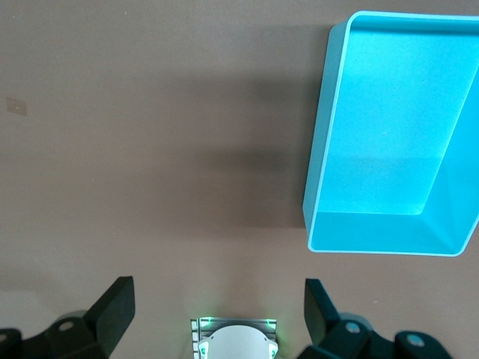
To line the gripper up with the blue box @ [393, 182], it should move 278 mm right and 17 mm up.
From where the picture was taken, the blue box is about 501 mm away.
